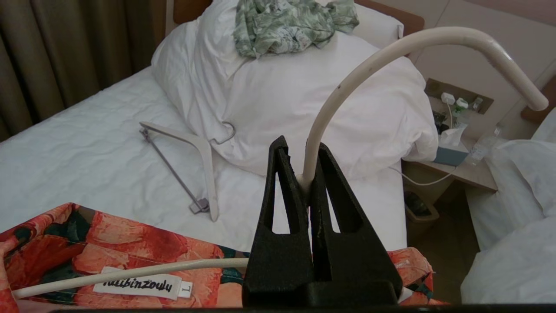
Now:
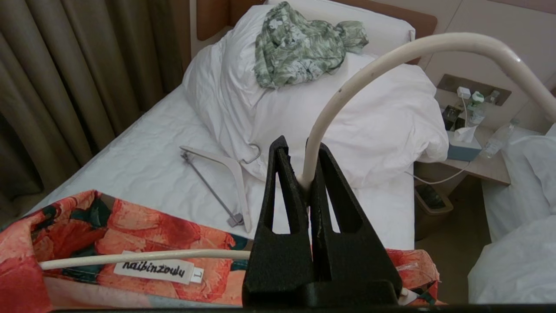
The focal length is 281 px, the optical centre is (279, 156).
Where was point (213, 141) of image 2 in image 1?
[182, 121]
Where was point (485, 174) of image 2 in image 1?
[472, 180]
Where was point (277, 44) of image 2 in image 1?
[261, 11]
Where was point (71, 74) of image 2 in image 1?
[20, 43]
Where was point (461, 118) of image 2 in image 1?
[446, 124]
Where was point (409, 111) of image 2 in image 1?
[400, 99]
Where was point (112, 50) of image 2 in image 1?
[76, 27]
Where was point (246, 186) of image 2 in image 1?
[215, 169]
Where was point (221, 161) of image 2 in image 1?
[188, 140]
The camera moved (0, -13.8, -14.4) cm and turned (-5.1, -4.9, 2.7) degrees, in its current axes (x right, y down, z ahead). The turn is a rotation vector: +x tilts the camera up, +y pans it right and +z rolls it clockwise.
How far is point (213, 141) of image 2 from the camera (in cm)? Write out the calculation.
In image 1: (182, 121)
Lens distortion: small
Without the rotation = (182, 121) rotated by (5.1, 4.9, -2.7) degrees = (205, 101)
Disparity in y = 101 − 141 = -40 px
Pixels from centre = 101 − 156 = -55 px
Depth = (focal length × move down − pixels from centre × move ahead) ÷ disparity = (281 × (-13.8) − (-55) × (-14.4)) ÷ (-40) = (-3877.8 − 792) ÷ (-40) = -4669.8 ÷ (-40) = 116.7 cm
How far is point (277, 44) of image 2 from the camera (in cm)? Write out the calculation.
In image 1: (261, 11)
Lens distortion: small
Without the rotation = (261, 11) rotated by (5.1, 4.9, -2.7) degrees = (277, -21)
Disparity in y = -21 − 44 = -65 px
Pixels from centre = -21 − 156 = -177 px
Depth = (focal length × move down − pixels from centre × move ahead) ÷ disparity = (281 × (-13.8) − (-177) × (-14.4)) ÷ (-65) = (-3877.8 − 2548.8) ÷ (-65) = -6426.6 ÷ (-65) = 98.9 cm
